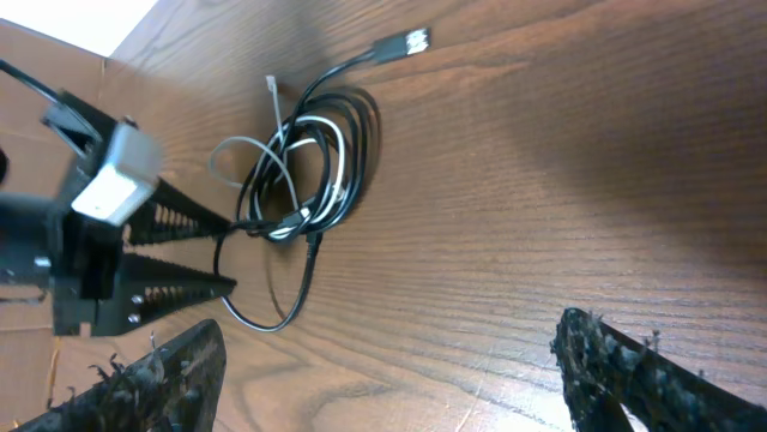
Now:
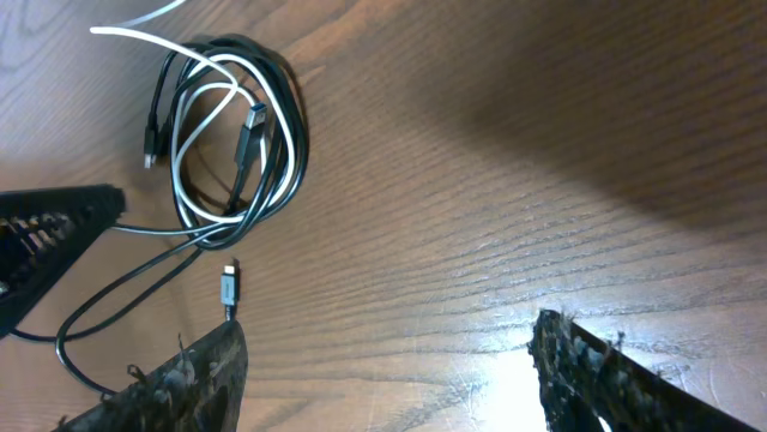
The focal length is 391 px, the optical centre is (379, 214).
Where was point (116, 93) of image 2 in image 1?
[299, 42]
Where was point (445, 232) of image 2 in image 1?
[617, 269]
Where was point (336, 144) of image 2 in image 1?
[514, 143]
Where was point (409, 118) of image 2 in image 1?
[614, 137]
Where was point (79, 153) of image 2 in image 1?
[246, 87]
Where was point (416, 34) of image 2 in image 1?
[655, 50]
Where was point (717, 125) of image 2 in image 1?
out of view
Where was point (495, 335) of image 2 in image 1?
hidden
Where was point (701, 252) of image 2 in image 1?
out of view
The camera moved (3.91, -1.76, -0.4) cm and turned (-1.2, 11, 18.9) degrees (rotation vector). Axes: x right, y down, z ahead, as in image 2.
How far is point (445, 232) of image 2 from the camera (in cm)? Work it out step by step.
Same point in image 1: (617, 269)
Lens distortion: small
With the camera's turn undone = (617, 269) rotated by (1.2, -11, -18.9) degrees = (528, 195)
Shift in x = 528 - 445 = 83 px
Pixels from centre = 528 - 379 = 149 px
Depth = (focal length * move right - pixels from centre * move ahead) / shift = (391 * 3.91 - 149 * (-0.4)) / 83 = (1528.81 - (-59.6)) / 83 = 1588.41 / 83 = 19.1 cm
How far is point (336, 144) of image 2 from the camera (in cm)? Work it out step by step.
Same point in image 1: (514, 143)
Lens distortion: small
With the camera's turn undone = (514, 143) rotated by (1.2, -11, -18.9) degrees = (406, 111)
Shift in x = 406 - 336 = 70 px
Pixels from centre = 406 - 379 = 27 px
Depth = (focal length * move right - pixels from centre * move ahead) / shift = (391 * 3.91 - 27 * (-0.4)) / 70 = (1528.81 - (-10.8)) / 70 = 1539.61 / 70 = 22.0 cm
